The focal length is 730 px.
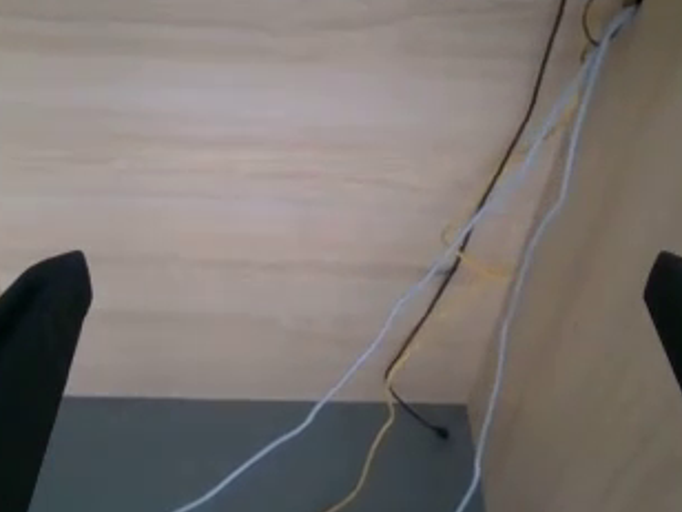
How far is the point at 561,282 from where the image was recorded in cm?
90.8

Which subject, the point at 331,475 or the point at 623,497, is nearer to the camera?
the point at 623,497

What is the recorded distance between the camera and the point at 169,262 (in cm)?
103.3

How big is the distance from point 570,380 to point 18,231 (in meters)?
0.738

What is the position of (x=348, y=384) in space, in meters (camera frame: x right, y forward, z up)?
(0.012, 1.232, -0.223)

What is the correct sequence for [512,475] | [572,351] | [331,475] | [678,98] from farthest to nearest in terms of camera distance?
[331,475], [512,475], [572,351], [678,98]

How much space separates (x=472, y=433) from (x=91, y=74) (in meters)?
0.811

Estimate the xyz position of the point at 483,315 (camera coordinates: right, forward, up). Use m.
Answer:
(0.216, 1.118, -0.096)

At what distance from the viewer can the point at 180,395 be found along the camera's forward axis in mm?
1238

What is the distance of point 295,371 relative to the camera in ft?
3.957

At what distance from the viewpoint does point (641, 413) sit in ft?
2.348

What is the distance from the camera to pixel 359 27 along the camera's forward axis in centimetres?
81.6

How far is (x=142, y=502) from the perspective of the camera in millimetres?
1107

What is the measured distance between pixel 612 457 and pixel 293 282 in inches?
19.52

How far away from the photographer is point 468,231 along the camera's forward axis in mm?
1008

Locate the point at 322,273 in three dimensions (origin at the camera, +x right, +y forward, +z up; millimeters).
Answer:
(-28, 1061, -31)

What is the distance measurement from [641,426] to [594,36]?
0.406m

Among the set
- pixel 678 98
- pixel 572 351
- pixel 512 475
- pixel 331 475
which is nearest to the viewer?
pixel 678 98

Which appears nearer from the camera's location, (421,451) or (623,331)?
(623,331)

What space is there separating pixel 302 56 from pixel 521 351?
49.7 cm

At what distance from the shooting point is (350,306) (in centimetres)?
111.0

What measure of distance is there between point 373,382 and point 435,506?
0.222 meters
